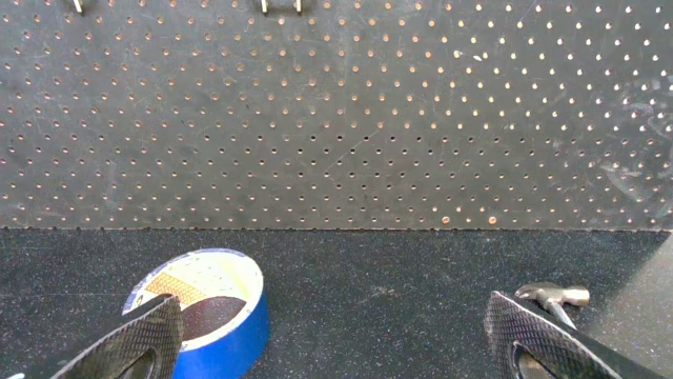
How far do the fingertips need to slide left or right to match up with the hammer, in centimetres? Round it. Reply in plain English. Approximately 17 cm right.
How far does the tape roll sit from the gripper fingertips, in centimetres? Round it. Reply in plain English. Around 21 cm to the tape roll.
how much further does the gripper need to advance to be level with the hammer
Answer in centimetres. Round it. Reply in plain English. Roughly 13 cm ahead of the tips.
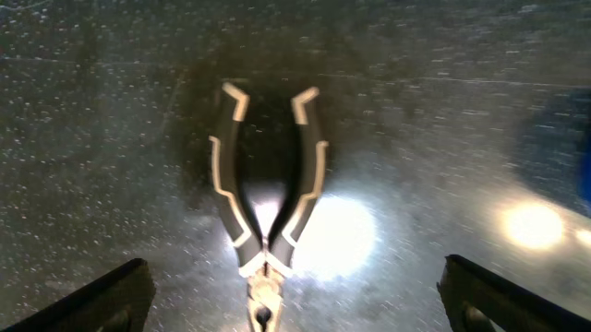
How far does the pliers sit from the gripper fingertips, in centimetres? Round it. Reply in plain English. Around 6 cm to the pliers.
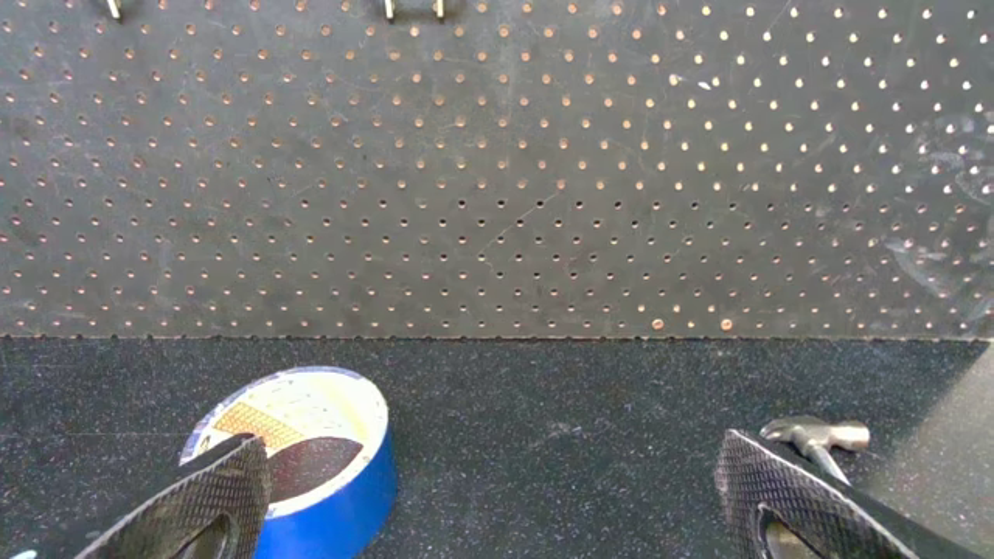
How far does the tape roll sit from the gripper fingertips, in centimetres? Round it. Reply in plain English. Around 21 cm to the tape roll.
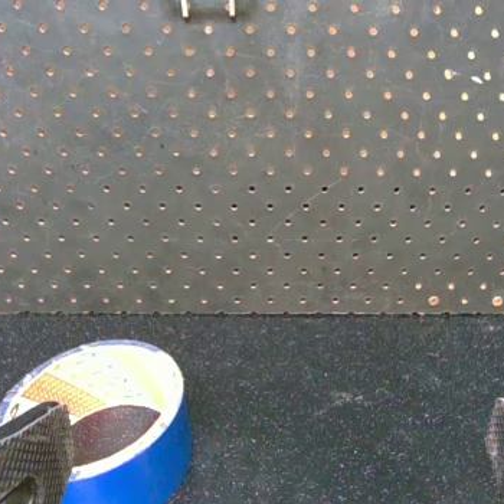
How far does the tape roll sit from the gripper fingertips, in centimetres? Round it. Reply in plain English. Around 21 cm to the tape roll.
